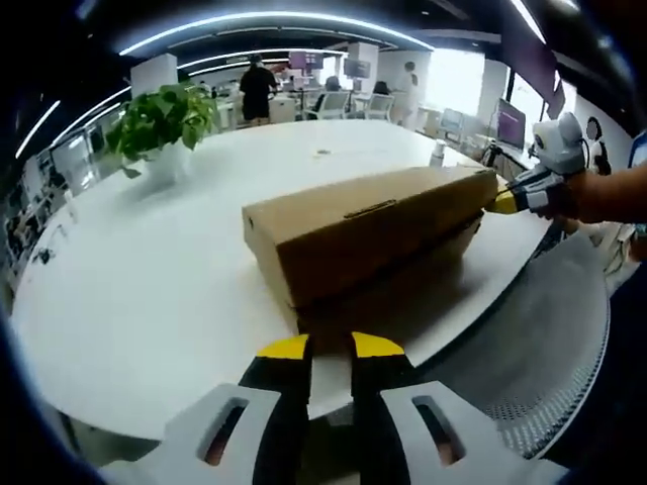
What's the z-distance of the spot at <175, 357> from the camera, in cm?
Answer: 17.0 centimeters.
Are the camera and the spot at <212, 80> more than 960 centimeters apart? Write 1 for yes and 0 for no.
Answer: 0
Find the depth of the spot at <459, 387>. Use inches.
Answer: 6.3 inches.
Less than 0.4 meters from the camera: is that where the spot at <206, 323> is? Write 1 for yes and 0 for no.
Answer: 1
